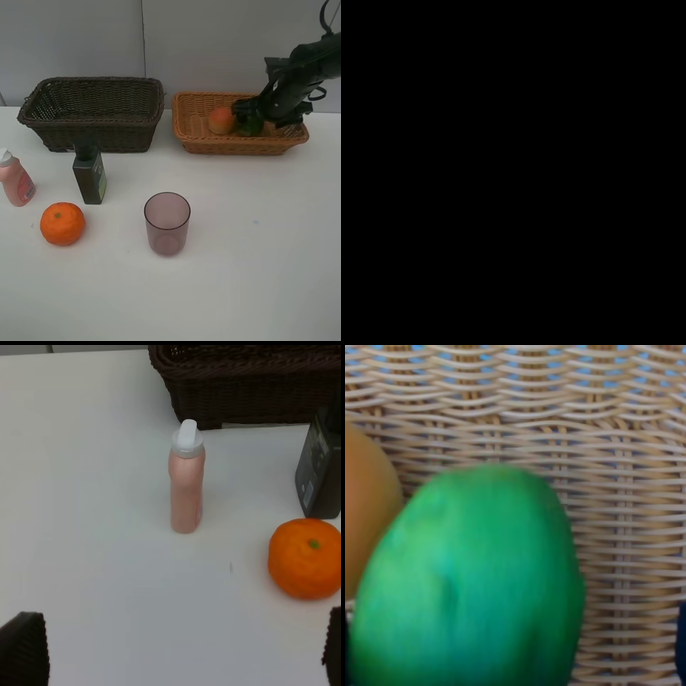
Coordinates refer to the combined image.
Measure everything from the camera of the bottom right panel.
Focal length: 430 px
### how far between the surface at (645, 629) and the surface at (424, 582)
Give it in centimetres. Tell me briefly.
Looks like 10.0 centimetres.

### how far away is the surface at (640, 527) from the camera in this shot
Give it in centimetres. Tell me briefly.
Estimated at 17.0 centimetres.

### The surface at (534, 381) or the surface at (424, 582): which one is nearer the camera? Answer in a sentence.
The surface at (424, 582) sits closer.

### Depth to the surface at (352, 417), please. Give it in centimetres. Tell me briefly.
Roughly 17.2 centimetres.

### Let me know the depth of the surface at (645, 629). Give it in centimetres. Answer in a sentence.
That's 16.3 centimetres.

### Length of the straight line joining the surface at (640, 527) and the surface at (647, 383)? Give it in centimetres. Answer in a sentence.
They're about 5.5 centimetres apart.

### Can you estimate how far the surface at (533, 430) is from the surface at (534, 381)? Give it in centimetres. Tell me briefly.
About 1.9 centimetres.

